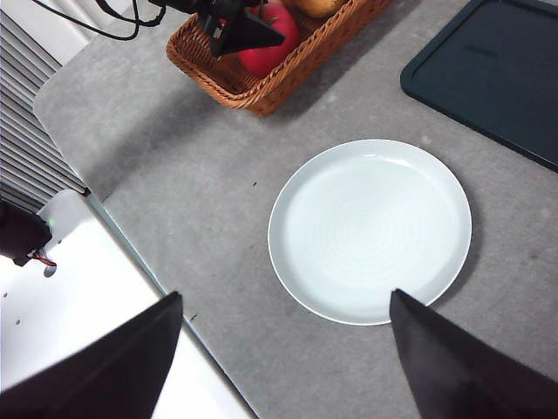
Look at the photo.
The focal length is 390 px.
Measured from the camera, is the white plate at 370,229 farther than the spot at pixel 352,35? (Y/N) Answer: N
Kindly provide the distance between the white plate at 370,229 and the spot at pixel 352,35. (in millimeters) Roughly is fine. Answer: 263 mm
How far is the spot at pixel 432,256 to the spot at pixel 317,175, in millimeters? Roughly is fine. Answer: 141 mm
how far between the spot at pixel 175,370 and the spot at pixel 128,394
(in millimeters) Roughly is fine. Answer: 329 mm
